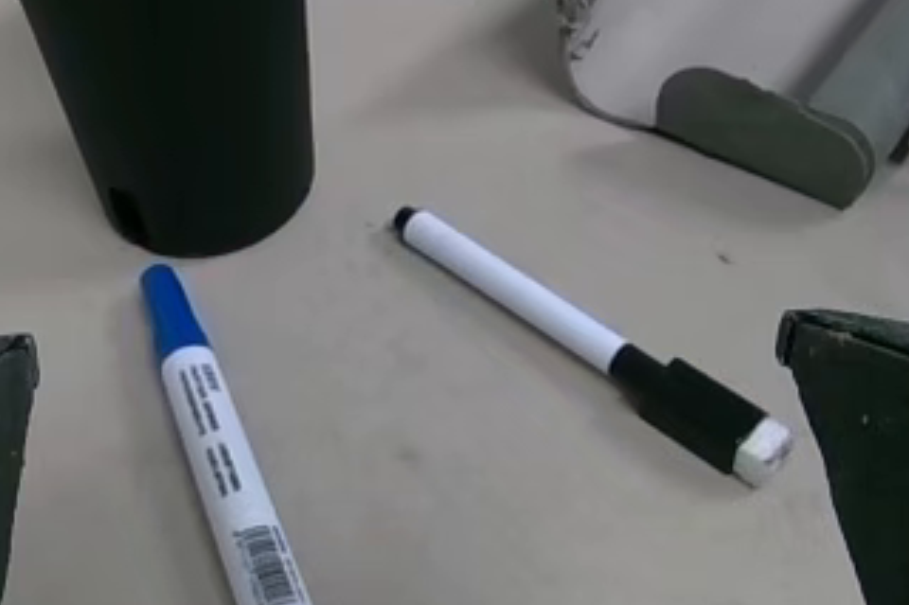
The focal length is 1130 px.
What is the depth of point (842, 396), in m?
0.095
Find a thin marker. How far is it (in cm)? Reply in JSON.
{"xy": [725, 430], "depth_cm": 20.5}
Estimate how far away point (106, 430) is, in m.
0.228
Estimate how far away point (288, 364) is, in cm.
23.6
